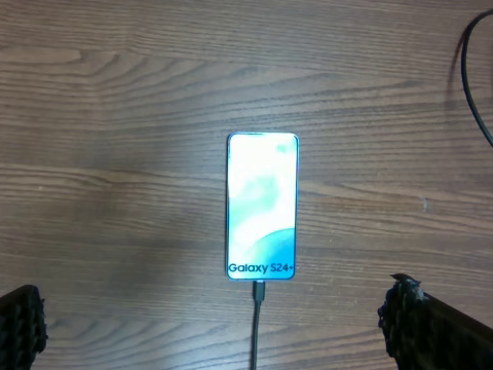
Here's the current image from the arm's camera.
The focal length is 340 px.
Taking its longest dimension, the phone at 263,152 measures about 15.7 centimetres.
